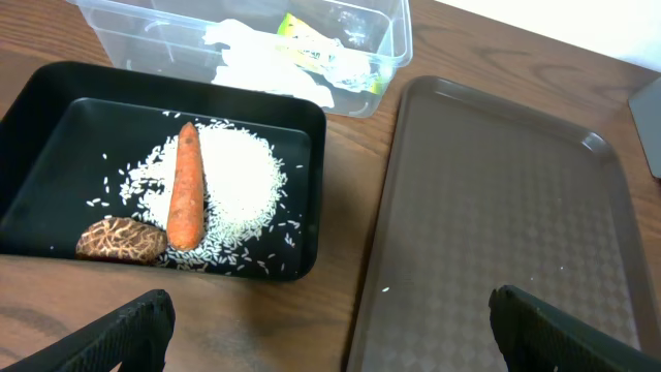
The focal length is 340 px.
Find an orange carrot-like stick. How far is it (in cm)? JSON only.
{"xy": [187, 203], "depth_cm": 28.3}
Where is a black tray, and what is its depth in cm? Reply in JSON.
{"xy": [86, 112], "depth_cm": 33.6}
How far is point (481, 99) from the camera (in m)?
0.451
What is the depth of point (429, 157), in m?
0.392
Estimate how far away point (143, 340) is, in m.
0.081
